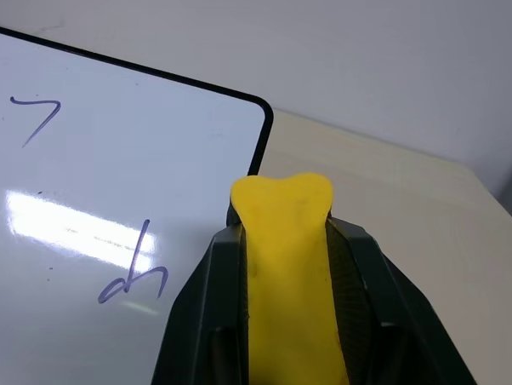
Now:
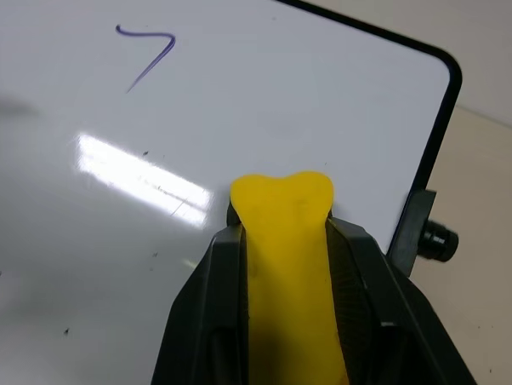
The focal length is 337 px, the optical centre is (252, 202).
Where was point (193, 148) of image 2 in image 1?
[80, 185]
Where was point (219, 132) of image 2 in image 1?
[101, 171]
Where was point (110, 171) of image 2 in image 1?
[10, 211]
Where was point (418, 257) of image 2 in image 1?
hidden
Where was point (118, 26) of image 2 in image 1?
[12, 97]
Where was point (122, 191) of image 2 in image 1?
[22, 225]
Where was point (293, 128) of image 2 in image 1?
[159, 161]
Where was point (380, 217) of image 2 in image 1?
hidden
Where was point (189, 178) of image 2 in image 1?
[77, 208]
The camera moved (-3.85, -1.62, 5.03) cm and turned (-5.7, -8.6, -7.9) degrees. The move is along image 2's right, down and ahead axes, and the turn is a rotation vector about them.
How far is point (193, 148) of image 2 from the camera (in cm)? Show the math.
Match in image 1: (80, 185)
Lens distortion: small
With the camera's turn undone = (80, 185) rotated by (5.7, 8.6, 7.9) degrees = (144, 134)
Disparity in x = 144 - 193 = -49 px
Pixels from centre = 144 - 252 = -108 px
Depth = (focal length × move right - pixels from centre × move ahead) / disparity = (337 × (-3.85) - (-108) × 5.03) / (-49) = (-1297.45 - (-543.24)) / (-49) = -754.21 / (-49) = 15.4 cm
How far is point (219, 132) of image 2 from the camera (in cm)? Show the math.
Match in image 1: (101, 171)
Lens distortion: small
With the camera's turn undone = (101, 171) rotated by (5.7, 8.6, 7.9) degrees = (164, 123)
Disparity in x = 164 - 219 = -55 px
Pixels from centre = 164 - 252 = -88 px
Depth = (focal length × move right - pixels from centre × move ahead) / disparity = (337 × (-3.85) - (-88) × 5.03) / (-55) = (-1297.45 - (-442.64)) / (-55) = -854.81 / (-55) = 15.5 cm
